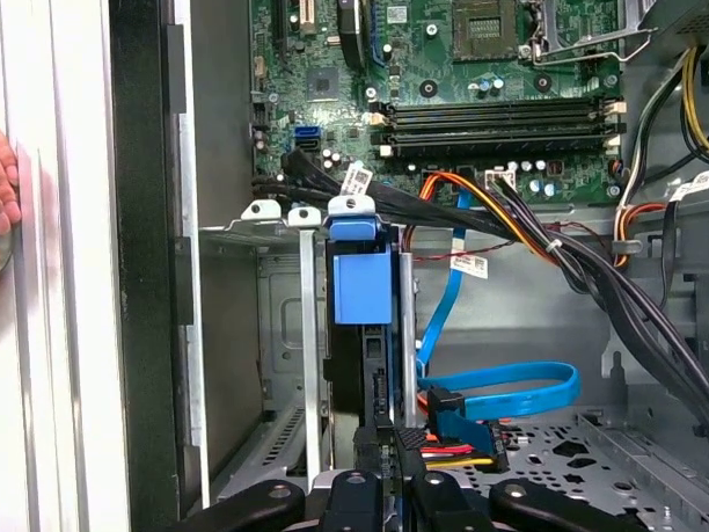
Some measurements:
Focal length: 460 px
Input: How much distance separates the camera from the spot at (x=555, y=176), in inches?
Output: 11.9 in
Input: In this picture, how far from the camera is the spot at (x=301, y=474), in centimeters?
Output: 21.4 cm
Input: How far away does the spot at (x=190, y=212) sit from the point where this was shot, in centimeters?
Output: 16.6 cm
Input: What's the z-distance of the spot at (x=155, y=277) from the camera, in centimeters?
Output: 16.1 cm
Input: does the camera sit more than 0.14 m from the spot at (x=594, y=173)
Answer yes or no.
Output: yes
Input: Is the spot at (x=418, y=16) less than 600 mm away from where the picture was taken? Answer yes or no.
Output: yes
